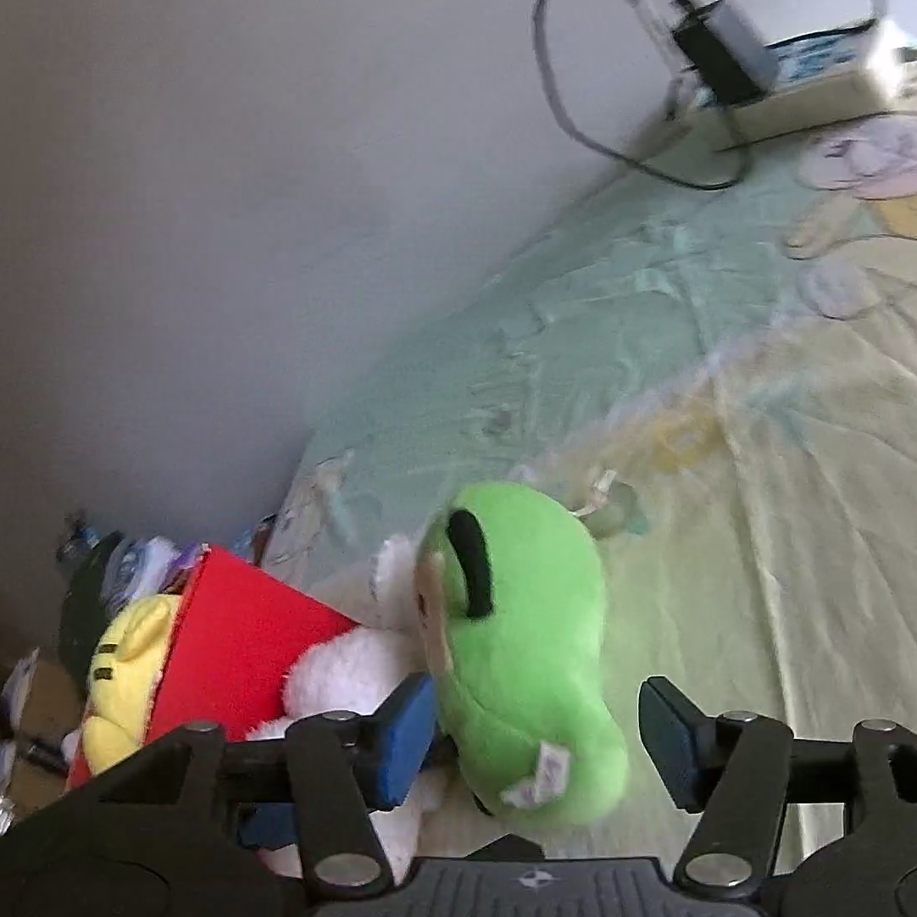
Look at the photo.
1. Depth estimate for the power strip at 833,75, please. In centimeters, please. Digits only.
26.1
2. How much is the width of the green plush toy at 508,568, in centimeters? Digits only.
5.7
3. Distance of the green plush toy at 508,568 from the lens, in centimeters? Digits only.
20.4
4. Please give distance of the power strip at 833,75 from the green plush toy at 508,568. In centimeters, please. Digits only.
33.8
